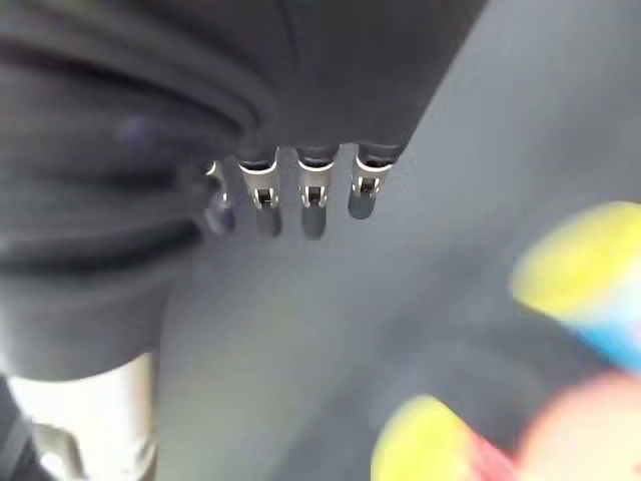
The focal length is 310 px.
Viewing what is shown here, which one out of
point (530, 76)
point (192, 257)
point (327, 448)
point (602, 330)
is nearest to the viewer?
point (192, 257)

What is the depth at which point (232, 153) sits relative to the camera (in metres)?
0.07

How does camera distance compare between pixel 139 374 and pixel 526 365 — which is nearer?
pixel 139 374

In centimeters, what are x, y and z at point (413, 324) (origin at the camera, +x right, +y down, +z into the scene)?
(12.5, 7.9, 36.6)

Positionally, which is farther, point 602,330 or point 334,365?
point 334,365

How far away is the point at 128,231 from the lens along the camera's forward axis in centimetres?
6.0

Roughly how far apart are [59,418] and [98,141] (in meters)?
0.09

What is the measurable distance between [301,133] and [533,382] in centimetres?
38.5

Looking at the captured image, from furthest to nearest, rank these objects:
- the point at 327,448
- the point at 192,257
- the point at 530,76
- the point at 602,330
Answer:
the point at 327,448 > the point at 530,76 > the point at 602,330 > the point at 192,257

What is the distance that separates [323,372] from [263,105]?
0.39m

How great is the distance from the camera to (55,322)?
70 mm

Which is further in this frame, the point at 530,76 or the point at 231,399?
the point at 231,399

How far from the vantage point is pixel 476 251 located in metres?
0.34

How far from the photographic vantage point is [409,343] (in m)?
0.37

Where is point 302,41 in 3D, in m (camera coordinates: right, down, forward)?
(0.000, -0.035, 0.051)

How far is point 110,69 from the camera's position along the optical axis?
1.63 inches

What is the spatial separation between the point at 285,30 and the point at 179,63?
0.02 m

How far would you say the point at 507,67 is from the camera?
0.31 m

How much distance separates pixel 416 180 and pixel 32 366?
1.140 ft

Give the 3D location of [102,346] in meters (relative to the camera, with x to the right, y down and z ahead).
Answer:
(-0.051, 0.023, 0.081)

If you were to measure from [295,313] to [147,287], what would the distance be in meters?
0.34

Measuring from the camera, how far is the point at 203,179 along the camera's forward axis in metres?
0.07

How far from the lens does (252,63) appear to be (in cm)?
5.2
